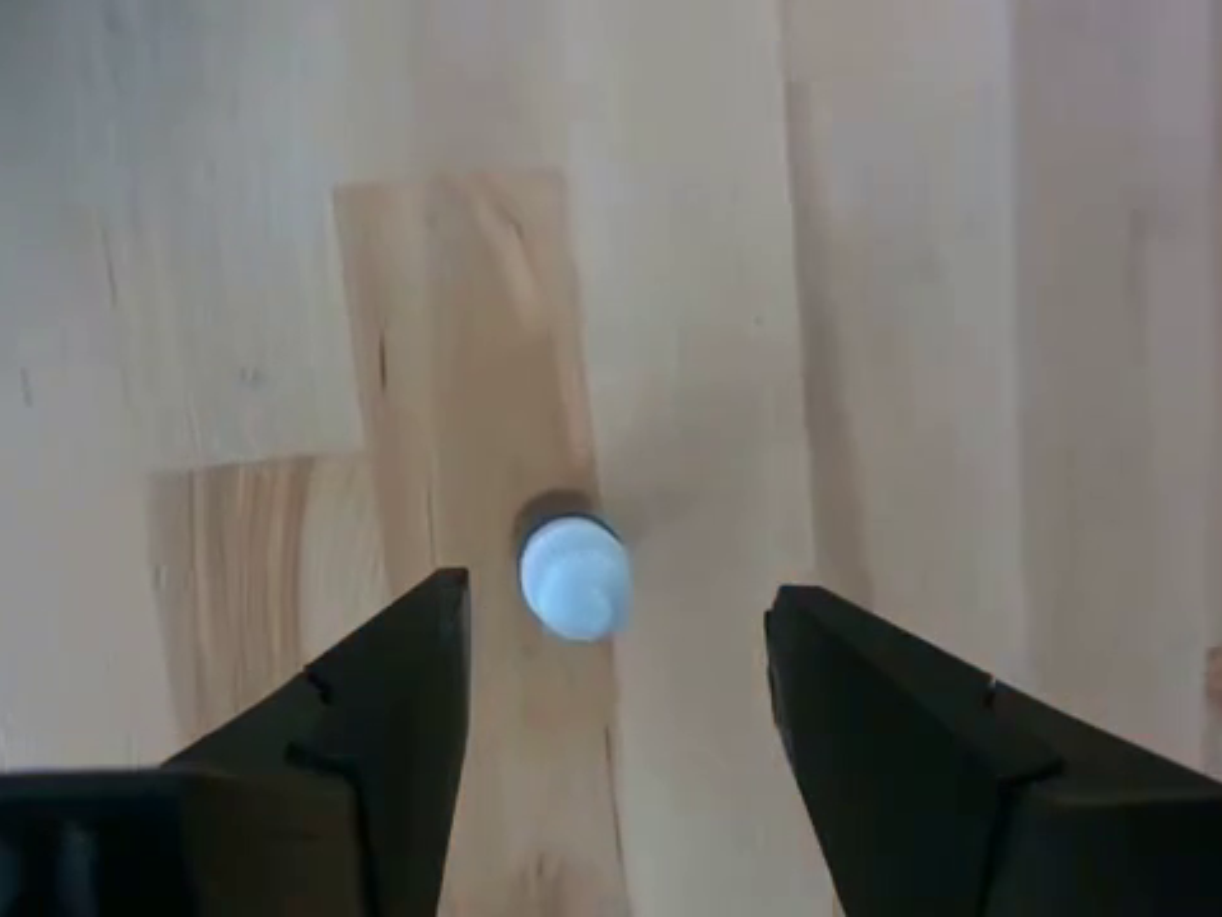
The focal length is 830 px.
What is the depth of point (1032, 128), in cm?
16.4
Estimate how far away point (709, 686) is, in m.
0.172
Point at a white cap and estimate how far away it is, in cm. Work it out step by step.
Location: (574, 559)
Edges: (520, 579), (630, 579)
Span in pixels = 630 - 520 = 110 px
Actual span ~ 1.8 cm
Distance = focal length * actual span / span in pixels = 830 * 1.8 / 110 = 13.6 cm
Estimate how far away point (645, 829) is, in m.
0.174
